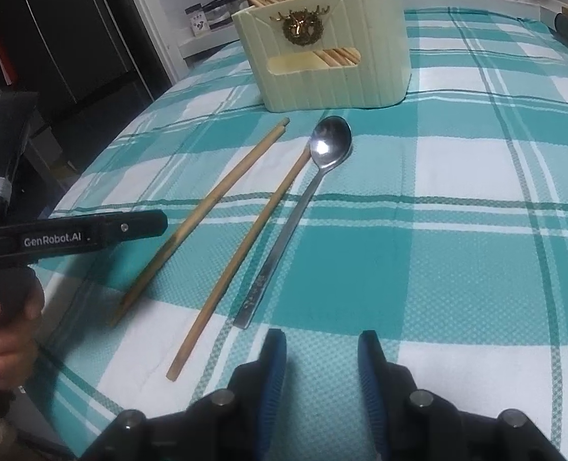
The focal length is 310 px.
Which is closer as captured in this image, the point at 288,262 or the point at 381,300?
the point at 381,300

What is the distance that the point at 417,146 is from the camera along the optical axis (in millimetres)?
223

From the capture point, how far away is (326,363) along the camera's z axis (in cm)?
13.5

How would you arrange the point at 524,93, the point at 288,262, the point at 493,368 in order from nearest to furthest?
1. the point at 493,368
2. the point at 288,262
3. the point at 524,93

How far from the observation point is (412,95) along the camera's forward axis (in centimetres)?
28.6

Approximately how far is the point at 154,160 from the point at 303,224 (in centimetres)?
25.0

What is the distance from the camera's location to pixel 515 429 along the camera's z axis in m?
0.051

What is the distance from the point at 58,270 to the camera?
0.279 meters

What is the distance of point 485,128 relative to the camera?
21.7 cm

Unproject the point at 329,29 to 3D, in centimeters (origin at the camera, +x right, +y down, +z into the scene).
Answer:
(3.5, -18.0, 23.6)

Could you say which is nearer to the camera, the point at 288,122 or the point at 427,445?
the point at 427,445

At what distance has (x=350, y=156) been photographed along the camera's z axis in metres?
0.238

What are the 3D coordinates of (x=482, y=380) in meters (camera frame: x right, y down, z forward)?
(0.084, 0.064, 0.103)

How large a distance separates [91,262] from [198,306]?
0.514 feet

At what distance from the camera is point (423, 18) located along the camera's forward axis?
533mm

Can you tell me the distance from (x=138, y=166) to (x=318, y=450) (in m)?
0.375

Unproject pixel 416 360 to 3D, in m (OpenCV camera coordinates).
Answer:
(0.058, 0.057, 0.121)

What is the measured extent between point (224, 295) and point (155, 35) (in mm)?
929

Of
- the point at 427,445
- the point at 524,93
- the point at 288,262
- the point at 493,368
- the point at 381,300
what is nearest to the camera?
the point at 427,445

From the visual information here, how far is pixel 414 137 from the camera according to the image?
0.234m

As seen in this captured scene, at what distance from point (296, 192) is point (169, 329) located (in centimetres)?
12.8

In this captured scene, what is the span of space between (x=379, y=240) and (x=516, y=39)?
1.756 feet

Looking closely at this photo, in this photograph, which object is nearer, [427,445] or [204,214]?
[427,445]
